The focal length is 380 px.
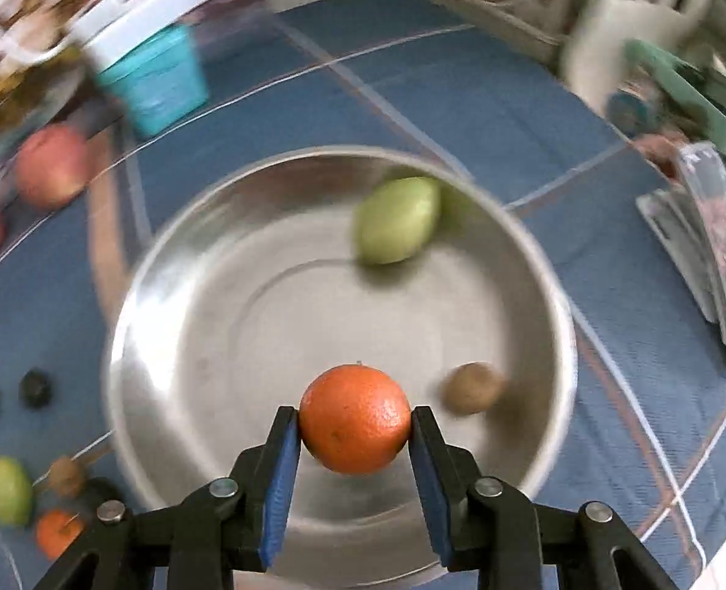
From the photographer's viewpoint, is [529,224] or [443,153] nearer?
[529,224]

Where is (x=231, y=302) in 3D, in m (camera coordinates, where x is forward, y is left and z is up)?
(0.207, 0.076, -0.004)

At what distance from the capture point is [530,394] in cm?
16.5

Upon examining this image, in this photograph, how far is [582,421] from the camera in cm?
17.1

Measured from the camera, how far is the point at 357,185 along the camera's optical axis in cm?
21.9

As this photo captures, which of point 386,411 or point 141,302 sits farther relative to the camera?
point 141,302

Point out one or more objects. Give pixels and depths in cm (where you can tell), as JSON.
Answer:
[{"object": "teal tub", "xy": [153, 70], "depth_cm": 22.9}, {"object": "brown kiwi", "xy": [475, 387], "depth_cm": 16.5}, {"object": "steel bowl", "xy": [150, 293], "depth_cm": 18.7}, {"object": "orange", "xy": [56, 530]}, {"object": "green pear", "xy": [399, 229], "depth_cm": 18.8}]

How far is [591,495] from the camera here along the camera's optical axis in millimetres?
153

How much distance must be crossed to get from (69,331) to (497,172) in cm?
31.7

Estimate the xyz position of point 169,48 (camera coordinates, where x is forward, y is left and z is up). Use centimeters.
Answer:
(22.4, 15.0, 20.0)

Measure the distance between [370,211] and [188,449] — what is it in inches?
6.22

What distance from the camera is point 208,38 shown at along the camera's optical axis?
0.30 metres

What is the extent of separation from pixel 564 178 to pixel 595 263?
70 millimetres

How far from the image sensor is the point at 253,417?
181 millimetres

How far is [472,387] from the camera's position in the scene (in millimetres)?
165

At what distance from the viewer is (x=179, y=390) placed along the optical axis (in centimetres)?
18.5

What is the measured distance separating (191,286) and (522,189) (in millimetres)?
221

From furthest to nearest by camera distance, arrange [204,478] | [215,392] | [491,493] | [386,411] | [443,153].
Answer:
[443,153]
[215,392]
[204,478]
[386,411]
[491,493]
